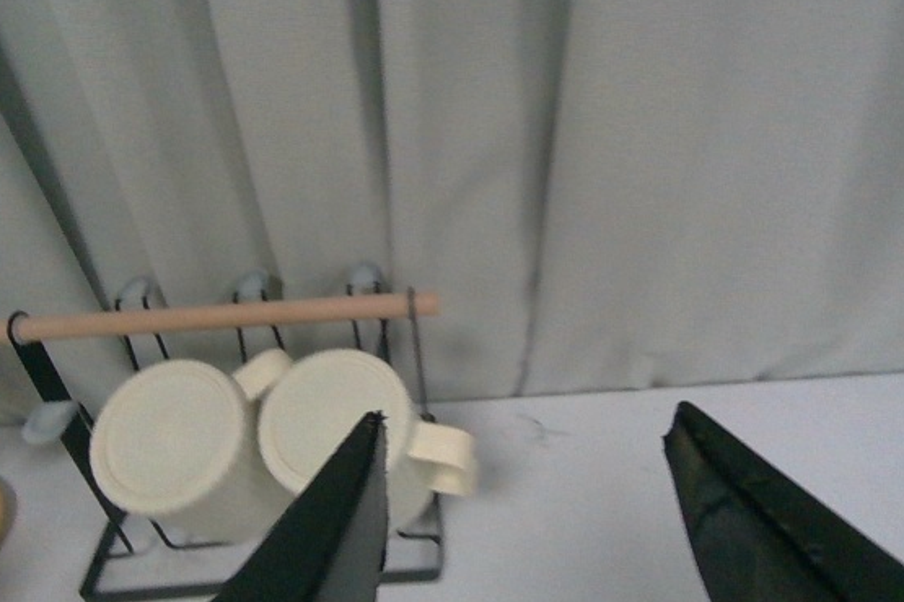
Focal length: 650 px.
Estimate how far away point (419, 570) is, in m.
0.40
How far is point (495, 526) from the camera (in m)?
0.43
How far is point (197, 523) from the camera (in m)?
0.31
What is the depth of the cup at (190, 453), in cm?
31.8
